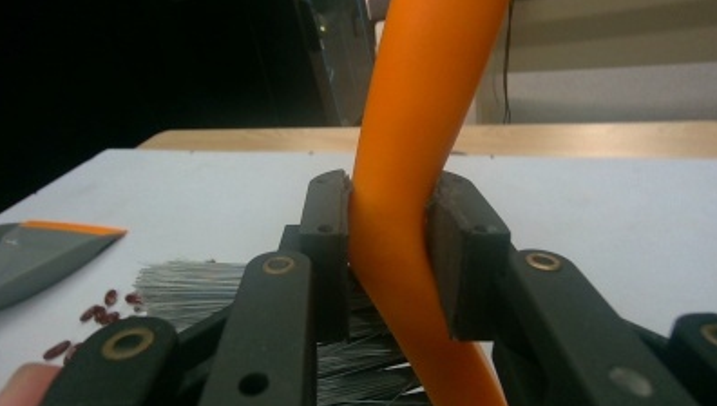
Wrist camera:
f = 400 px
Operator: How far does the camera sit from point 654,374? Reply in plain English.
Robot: It's 4.7 centimetres away.
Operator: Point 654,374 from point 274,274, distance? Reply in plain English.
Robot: It's about 5.5 centimetres.
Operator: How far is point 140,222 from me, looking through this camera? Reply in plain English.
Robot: It's about 41.9 centimetres away.
